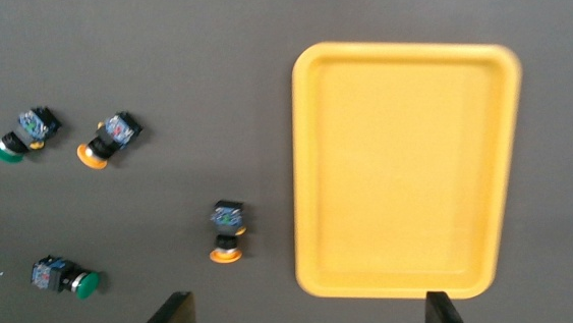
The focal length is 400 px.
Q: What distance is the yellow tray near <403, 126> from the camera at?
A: 0.507 metres.
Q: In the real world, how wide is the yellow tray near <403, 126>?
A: 0.269 metres.
